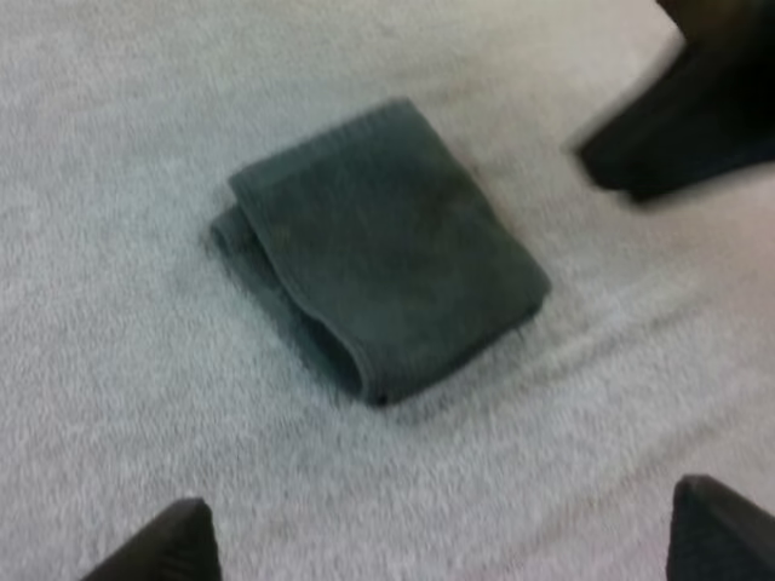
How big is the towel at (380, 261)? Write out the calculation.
Actual span ≈ 15.2 cm
Endpoints: (293, 148), (460, 365)
Span in pixels = √((460 - 293)² + (365 - 148)²) = 274 px
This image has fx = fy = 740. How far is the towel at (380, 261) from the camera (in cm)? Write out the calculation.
Depth = focal length · actual span / span in pixels = 740 · 15.2 / 274 = 41.1 cm
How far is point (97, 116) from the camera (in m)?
0.39
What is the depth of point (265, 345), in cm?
36.2
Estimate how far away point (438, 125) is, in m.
0.48
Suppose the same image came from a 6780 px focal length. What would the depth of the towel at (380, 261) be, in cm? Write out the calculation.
Depth = focal length · actual span / span in pixels = 6780 · 15.2 / 274 = 376.1 cm
